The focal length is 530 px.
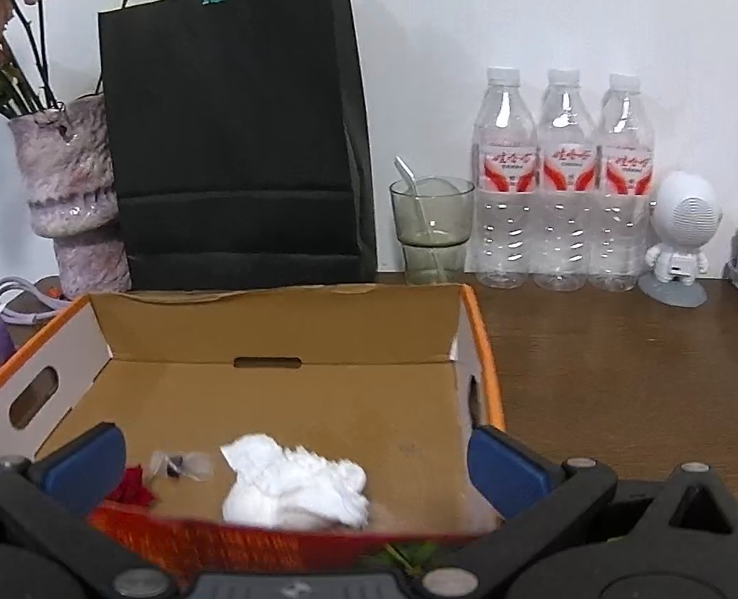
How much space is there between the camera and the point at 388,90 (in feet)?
1.70

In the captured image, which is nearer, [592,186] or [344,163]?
[344,163]

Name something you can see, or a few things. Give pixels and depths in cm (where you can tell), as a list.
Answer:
- small clear plastic packet (178, 465)
- green stem (401, 556)
- glass (431, 227)
- crumpled white tissue (291, 482): 24.0 cm

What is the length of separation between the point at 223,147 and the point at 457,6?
276mm

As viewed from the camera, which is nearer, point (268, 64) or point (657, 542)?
point (657, 542)

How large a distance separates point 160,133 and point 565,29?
421mm

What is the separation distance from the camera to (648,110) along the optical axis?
480 millimetres

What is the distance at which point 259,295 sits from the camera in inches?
15.87

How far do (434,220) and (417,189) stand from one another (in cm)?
6.7

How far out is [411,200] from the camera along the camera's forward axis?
0.49 meters

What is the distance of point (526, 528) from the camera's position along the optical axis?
7.0 centimetres

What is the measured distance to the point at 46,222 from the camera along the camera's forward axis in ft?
1.64

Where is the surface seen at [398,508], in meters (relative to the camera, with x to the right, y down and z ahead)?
(0.019, 0.121, 0.291)

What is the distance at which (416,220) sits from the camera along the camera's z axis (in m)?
0.50

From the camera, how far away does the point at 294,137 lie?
1.445 ft

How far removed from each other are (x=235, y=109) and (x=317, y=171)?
9.6 centimetres

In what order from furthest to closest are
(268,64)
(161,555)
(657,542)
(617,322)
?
(617,322)
(268,64)
(161,555)
(657,542)

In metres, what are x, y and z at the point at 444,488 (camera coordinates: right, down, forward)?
(0.048, 0.114, 0.303)
